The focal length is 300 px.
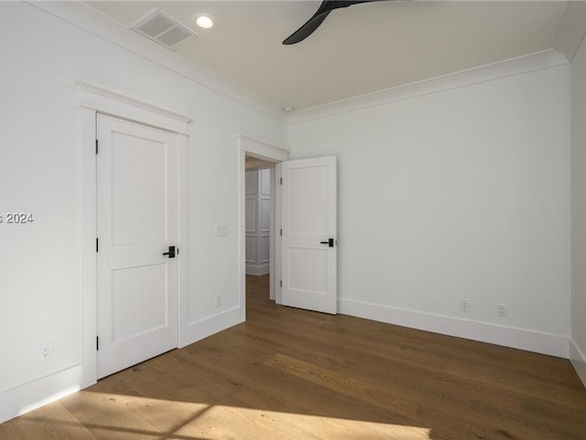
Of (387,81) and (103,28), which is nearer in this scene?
(103,28)

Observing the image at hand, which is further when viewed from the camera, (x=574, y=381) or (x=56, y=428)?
(x=574, y=381)

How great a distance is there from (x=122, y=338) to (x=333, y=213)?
276 cm

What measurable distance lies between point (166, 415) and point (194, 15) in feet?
9.49

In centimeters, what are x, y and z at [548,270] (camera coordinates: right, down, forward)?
(245, 49, 297)

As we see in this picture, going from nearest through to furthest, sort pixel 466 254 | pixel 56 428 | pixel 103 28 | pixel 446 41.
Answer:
pixel 56 428 < pixel 103 28 < pixel 446 41 < pixel 466 254

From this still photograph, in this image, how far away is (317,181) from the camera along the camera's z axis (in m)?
4.20

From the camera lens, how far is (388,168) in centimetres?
382

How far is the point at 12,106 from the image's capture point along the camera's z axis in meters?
1.86

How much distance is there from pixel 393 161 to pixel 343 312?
2.10 metres

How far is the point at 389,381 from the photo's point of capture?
2.41 metres

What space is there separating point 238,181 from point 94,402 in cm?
246

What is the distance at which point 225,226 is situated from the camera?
3.46m

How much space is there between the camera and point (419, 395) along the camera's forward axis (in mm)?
2231

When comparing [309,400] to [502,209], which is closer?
[309,400]

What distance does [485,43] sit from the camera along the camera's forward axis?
276 centimetres

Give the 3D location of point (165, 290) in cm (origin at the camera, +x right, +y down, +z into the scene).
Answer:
(-123, 67, 283)

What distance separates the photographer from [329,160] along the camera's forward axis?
13.5 ft

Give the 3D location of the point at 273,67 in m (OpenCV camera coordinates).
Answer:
(-0.21, -1.58, 3.10)

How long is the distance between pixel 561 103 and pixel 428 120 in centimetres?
114

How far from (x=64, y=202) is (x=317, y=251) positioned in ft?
9.63

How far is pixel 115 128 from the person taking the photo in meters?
2.42

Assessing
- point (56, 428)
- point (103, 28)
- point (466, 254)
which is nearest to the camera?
point (56, 428)
